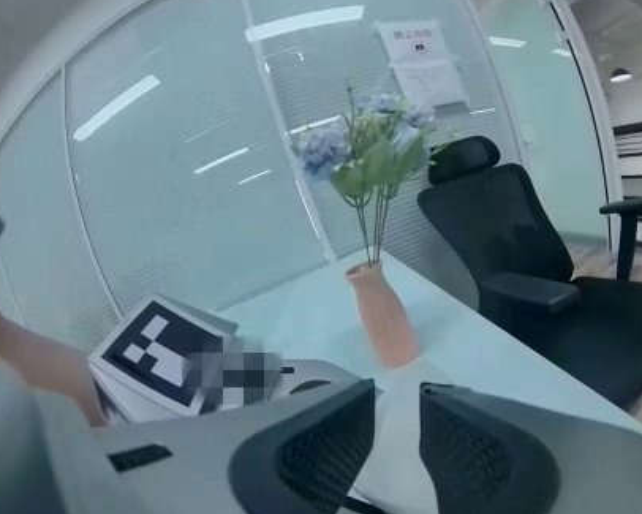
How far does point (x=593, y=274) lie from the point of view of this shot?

0.958 metres.

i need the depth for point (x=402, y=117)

0.203 metres.

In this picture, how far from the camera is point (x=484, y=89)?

0.856 metres.

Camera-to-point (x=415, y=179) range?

0.957 metres.

